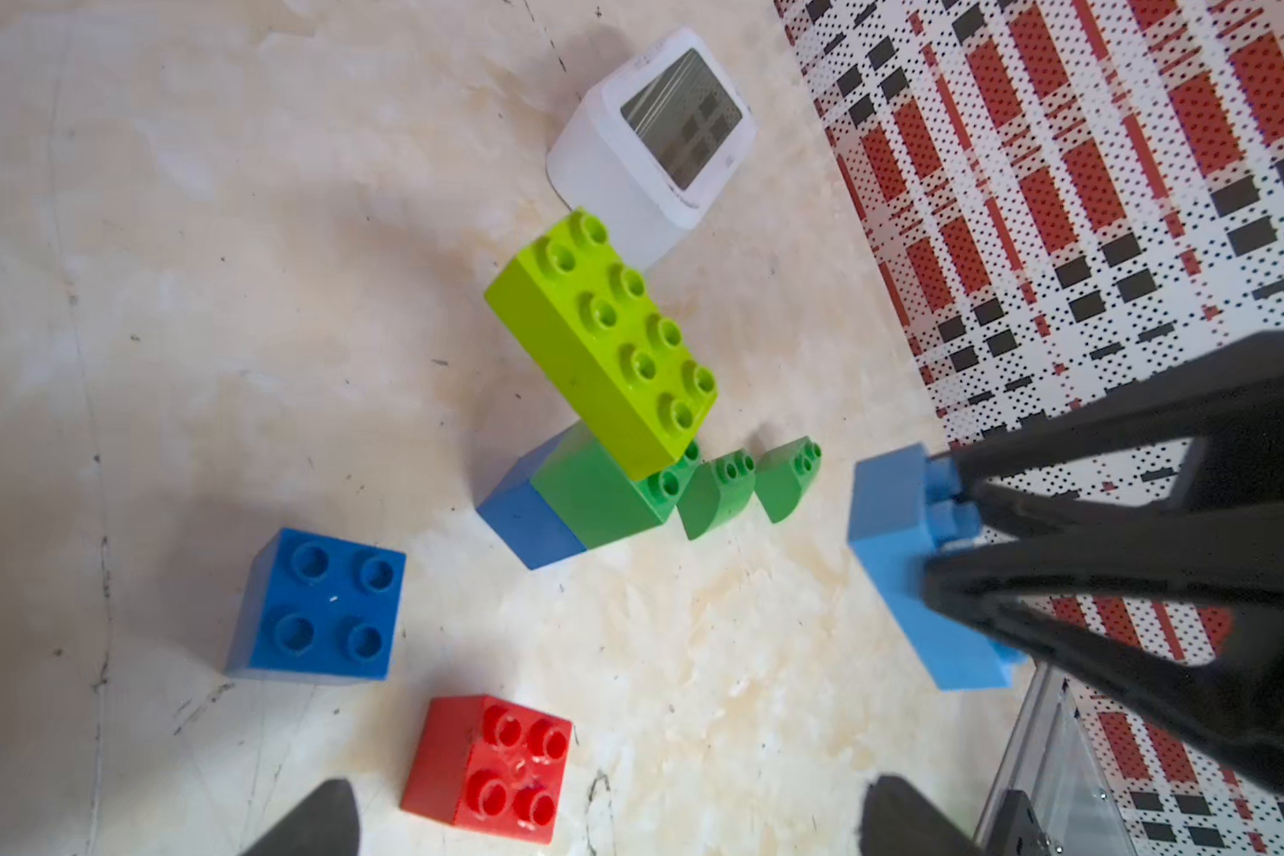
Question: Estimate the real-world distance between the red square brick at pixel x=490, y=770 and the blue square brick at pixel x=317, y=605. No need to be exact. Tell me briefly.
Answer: ~62 mm

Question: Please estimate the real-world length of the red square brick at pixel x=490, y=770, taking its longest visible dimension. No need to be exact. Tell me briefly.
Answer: Roughly 46 mm at its longest.

